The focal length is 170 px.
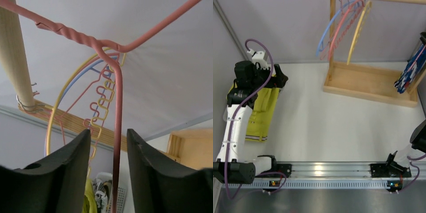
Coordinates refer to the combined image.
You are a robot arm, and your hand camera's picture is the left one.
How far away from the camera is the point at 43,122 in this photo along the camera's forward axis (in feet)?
3.51

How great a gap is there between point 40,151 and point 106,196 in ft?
1.64

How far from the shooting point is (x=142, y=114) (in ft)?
2.42

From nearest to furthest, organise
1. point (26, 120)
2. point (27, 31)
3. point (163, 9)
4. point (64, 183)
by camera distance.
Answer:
1. point (64, 183)
2. point (163, 9)
3. point (27, 31)
4. point (26, 120)

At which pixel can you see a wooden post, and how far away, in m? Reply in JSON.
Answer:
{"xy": [2, 45], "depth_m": 0.148}

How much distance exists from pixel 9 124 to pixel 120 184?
2.324ft

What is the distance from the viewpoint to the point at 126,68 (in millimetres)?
523

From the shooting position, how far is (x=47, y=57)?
21.73 inches

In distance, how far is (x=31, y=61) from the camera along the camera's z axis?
1.924ft

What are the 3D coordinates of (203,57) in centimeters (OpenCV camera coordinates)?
(24.4, -12.3, 42.4)

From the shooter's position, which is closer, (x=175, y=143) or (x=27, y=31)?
(x=27, y=31)

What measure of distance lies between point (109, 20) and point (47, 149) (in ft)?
1.04

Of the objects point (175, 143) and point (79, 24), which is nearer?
point (79, 24)

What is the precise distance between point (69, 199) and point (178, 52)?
0.44 m

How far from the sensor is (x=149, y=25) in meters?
0.39

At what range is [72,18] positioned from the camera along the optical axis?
41.3 cm

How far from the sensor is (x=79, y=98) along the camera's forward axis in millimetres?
732

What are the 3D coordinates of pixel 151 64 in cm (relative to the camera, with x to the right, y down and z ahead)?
(12.7, -11.9, 48.4)
